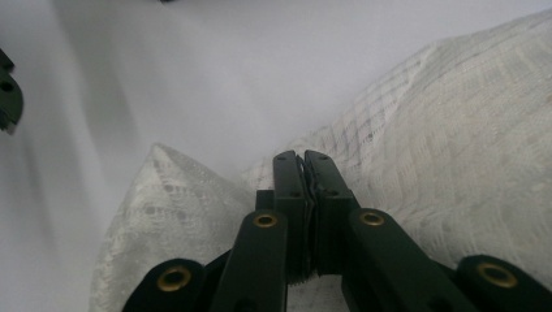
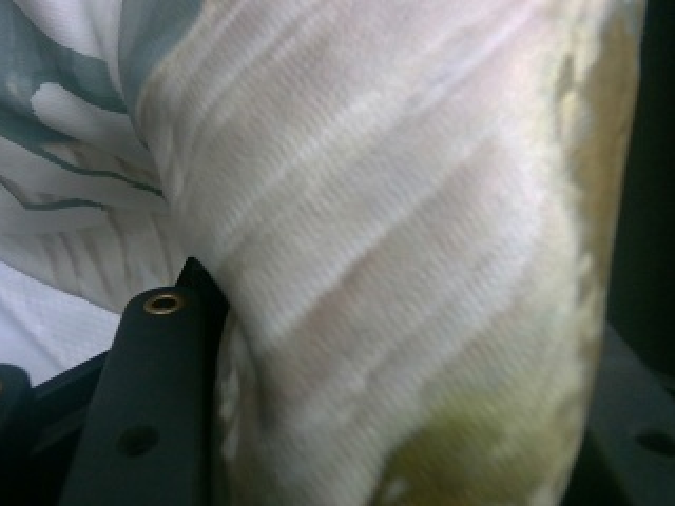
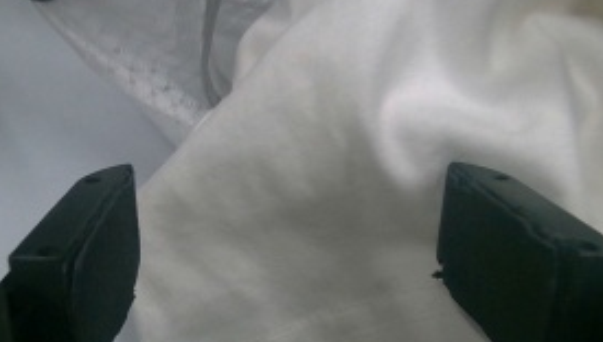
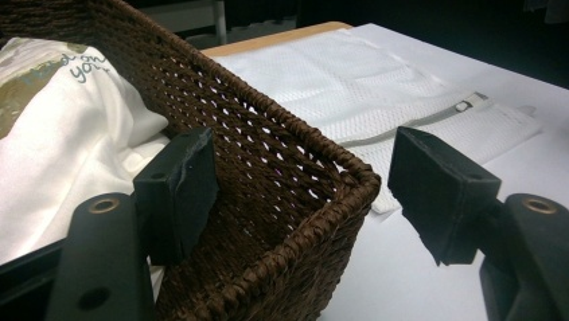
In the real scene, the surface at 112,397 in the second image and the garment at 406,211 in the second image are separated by 5cm, point to point.
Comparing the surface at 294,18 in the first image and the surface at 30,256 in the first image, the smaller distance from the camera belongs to the surface at 30,256 in the first image.
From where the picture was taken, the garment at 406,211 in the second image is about 6cm away.
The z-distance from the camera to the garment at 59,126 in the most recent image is 16cm.
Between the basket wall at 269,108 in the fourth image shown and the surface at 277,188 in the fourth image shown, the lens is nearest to the basket wall at 269,108 in the fourth image shown.
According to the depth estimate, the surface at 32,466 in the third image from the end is 6cm from the camera.
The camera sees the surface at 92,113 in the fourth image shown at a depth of 18cm.
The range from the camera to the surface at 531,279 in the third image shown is 8cm.
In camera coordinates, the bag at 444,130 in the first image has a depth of 14cm.
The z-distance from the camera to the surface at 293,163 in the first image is 10cm.
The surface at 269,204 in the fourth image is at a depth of 18cm.
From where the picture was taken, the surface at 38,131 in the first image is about 15cm away.
